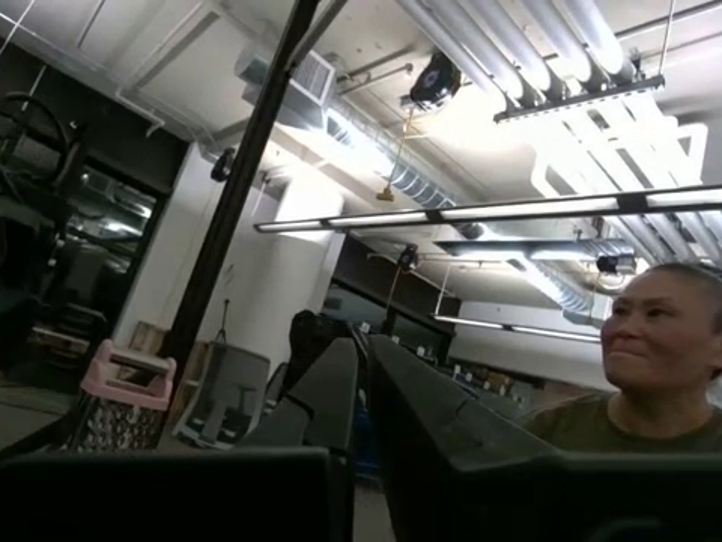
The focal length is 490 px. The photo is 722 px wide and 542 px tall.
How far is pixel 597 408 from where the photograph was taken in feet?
2.660

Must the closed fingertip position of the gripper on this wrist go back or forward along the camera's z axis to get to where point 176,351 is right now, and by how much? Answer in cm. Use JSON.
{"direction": "forward", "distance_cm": 65.9}

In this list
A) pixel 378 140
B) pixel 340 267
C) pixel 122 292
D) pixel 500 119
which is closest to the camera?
pixel 500 119

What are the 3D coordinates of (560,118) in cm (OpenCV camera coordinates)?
(95.5, -73.7, 243.5)

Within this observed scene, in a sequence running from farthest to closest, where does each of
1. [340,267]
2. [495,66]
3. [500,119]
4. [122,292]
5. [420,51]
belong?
[340,267]
[122,292]
[420,51]
[500,119]
[495,66]

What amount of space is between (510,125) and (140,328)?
4081mm

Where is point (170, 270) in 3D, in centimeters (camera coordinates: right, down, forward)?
(-203.7, -0.8, 505.7)

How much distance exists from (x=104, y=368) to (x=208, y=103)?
14.138 feet

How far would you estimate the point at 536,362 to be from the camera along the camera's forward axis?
207.13 inches

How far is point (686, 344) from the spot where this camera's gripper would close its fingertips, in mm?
739

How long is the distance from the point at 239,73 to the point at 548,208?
211.6 cm

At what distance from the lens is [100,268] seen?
474.3 centimetres

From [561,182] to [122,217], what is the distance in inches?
161.94

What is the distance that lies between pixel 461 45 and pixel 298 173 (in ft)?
9.552

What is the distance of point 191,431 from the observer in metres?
3.189

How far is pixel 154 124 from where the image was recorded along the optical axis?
197.81 inches

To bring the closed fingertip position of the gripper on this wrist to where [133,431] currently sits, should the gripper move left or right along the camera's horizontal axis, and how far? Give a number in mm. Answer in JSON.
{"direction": "left", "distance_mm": 313}

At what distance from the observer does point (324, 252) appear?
5301 mm

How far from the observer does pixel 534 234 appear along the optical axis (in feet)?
13.341

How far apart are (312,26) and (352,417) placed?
948 millimetres

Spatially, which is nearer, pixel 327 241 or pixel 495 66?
pixel 495 66

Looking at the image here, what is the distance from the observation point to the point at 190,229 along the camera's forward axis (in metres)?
5.200

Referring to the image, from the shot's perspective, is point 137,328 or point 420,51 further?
point 137,328

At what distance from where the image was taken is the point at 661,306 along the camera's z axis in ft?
2.362

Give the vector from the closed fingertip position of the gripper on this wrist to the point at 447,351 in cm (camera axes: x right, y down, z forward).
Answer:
(99.1, 91.9, 566.1)

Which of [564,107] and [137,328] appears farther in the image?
[137,328]

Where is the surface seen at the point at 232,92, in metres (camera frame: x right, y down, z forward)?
(-1.125, -1.550, 4.171)
